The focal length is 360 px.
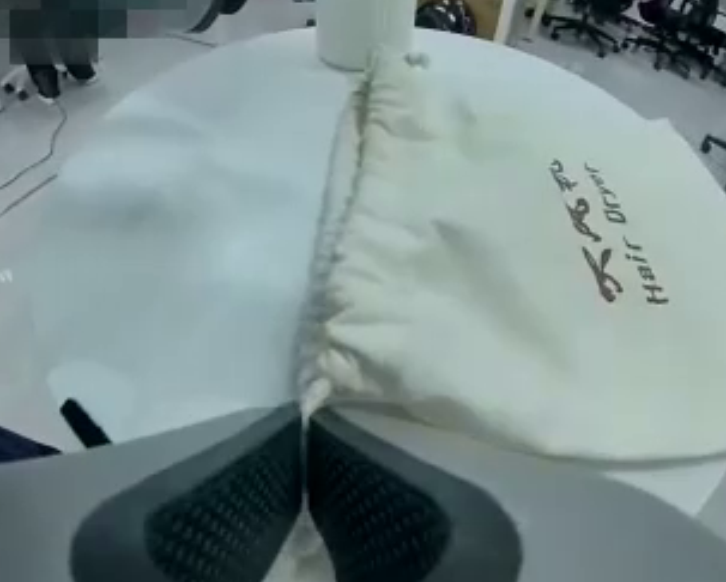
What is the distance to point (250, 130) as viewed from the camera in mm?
224

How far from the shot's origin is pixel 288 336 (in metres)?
0.147

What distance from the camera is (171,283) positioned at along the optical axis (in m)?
0.154

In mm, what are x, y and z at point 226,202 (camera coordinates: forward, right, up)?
(185, -74, 48)

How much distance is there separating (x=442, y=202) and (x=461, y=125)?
91 mm

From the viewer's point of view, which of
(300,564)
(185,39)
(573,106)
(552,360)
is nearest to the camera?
(300,564)

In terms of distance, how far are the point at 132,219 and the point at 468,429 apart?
0.621 feet

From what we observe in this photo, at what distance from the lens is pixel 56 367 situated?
12.3 centimetres

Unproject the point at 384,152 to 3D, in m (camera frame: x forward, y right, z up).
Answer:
(0.178, 0.012, 0.071)

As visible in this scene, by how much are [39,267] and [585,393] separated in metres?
0.259

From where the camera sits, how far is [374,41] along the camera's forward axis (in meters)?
0.259

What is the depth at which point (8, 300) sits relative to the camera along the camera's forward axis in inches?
32.76

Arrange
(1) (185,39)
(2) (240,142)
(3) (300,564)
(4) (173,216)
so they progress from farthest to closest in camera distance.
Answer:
(1) (185,39) > (2) (240,142) > (4) (173,216) > (3) (300,564)

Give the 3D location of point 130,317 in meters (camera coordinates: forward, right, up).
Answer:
(0.142, -0.101, -0.014)

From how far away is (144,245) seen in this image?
6.43 inches

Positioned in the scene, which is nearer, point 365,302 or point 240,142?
point 365,302

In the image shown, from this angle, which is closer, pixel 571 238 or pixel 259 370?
pixel 259 370

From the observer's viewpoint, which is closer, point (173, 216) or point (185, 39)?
point (173, 216)

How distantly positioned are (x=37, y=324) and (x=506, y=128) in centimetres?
30.2

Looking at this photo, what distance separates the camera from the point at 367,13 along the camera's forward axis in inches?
9.42

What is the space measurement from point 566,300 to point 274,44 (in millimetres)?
350

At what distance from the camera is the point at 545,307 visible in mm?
154

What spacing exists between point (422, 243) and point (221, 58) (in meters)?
0.294
